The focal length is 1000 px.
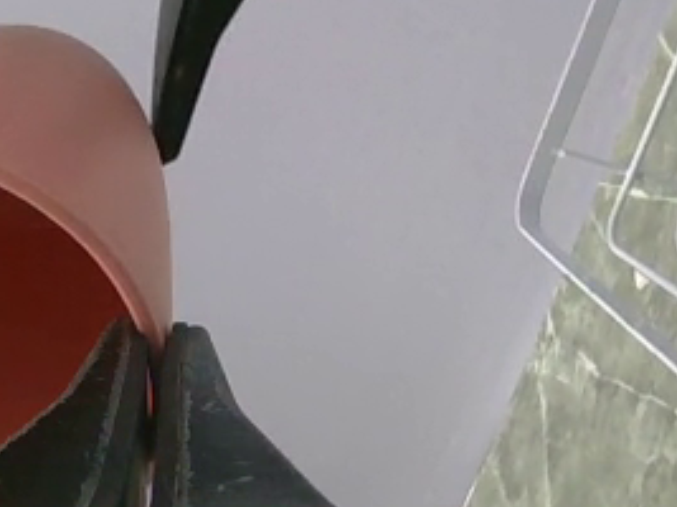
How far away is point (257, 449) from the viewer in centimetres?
9.5

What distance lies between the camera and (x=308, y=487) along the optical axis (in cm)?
8.8

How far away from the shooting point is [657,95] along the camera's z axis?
1.931 feet

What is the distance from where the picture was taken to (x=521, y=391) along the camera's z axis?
2.158ft

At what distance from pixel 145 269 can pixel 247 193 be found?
48.3cm

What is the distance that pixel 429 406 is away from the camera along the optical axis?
69.0 centimetres

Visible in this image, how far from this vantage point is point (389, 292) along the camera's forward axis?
2.154 feet

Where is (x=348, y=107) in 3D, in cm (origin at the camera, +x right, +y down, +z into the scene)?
(0.5, -8.9, 61.1)

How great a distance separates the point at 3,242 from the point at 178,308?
1.457ft

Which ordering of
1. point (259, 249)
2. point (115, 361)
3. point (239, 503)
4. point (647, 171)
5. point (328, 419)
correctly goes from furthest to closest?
point (328, 419) → point (259, 249) → point (647, 171) → point (115, 361) → point (239, 503)

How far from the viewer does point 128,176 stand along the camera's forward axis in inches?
6.12

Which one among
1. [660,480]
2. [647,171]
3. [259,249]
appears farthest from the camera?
[259,249]

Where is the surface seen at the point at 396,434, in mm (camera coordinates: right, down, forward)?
(38, 124, 693)

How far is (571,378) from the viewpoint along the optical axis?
59.7 cm

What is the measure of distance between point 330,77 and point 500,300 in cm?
18.7

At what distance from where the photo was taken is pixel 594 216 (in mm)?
621

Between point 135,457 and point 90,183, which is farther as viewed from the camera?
point 90,183

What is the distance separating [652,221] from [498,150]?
11.3 cm

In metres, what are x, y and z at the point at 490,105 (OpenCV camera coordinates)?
(0.091, -0.091, 0.623)

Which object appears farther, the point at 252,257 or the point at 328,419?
the point at 328,419

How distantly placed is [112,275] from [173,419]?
33 millimetres

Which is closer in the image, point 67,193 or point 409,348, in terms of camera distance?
point 67,193

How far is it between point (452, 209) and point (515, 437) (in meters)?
0.15
